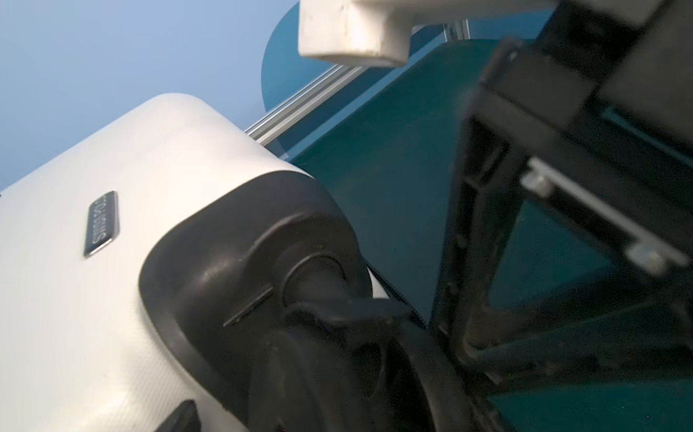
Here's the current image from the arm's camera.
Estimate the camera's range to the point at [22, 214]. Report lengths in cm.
~19.7 centimeters
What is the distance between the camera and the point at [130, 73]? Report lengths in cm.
~42.2 centimeters
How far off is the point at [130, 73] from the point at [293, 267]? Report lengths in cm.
~44.6 centimeters
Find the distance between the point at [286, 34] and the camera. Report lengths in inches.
~19.7 inches
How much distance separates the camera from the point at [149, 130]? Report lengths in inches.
~8.1 inches
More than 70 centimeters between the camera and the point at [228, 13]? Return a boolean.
False
